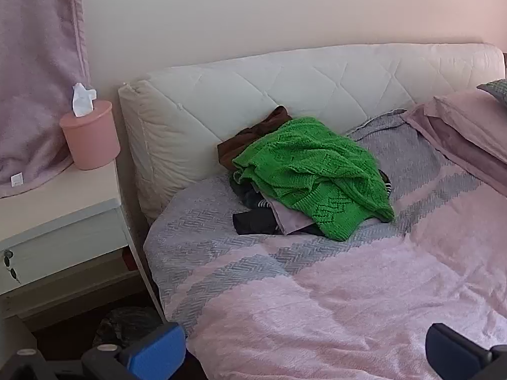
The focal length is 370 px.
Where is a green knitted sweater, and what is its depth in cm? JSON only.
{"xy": [316, 176], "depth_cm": 69.7}
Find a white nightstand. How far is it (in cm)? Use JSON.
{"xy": [22, 238], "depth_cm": 53.3}
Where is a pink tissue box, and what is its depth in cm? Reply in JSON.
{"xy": [90, 134], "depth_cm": 61.2}
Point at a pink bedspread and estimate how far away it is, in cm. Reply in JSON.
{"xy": [366, 318], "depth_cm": 62.0}
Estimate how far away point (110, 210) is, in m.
0.614
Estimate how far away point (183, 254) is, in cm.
64.9
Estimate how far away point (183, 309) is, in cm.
57.3
